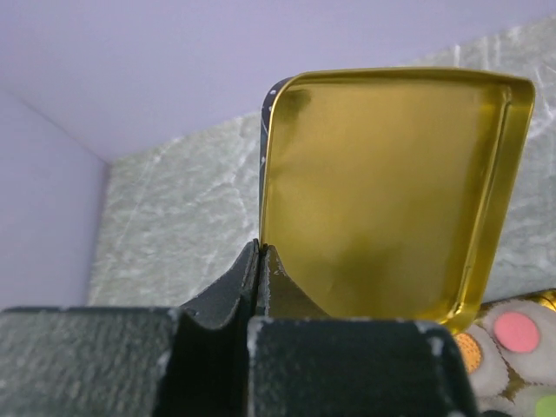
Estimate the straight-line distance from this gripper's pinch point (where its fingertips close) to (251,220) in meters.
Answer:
0.459

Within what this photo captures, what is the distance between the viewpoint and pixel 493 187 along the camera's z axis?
0.668 ft

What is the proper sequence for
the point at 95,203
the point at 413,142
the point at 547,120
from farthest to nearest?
the point at 95,203
the point at 547,120
the point at 413,142

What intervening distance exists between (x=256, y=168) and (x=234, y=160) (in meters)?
0.057

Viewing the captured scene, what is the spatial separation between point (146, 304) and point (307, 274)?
523 mm

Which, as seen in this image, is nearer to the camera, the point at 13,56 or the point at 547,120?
the point at 547,120

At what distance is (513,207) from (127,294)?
0.652 m

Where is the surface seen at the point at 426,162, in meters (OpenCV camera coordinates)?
(0.083, -0.027, 0.188)

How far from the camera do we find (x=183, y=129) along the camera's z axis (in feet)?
2.482

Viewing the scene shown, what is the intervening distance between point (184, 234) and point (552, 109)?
2.080ft

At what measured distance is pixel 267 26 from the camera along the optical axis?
55.7 cm

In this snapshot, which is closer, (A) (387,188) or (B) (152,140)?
(A) (387,188)

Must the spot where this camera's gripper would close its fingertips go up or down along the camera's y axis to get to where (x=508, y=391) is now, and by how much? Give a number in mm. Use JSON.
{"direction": "down", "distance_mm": 183}

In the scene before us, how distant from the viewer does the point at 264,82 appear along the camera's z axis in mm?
660

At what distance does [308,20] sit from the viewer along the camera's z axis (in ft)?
1.814

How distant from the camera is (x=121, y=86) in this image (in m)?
0.643

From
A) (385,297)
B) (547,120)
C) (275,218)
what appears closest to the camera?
(275,218)

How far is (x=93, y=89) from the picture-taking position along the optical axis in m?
0.646

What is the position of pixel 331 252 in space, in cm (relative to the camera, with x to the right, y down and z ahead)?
(2.8, 2.2, 17.7)

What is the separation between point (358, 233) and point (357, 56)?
53.9 centimetres

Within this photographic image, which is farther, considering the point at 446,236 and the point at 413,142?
the point at 446,236

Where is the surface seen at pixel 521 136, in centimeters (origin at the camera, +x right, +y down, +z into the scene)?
(13.7, -4.1, 18.8)

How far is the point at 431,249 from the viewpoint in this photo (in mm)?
212

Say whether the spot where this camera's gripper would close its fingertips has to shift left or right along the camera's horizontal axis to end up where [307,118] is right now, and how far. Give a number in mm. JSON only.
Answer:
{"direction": "right", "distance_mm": 19}

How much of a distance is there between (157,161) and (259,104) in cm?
26.1

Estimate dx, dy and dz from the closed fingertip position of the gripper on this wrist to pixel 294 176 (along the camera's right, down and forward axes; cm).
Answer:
(1.4, -3.3, 0.4)

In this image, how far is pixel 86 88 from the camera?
64.1 centimetres
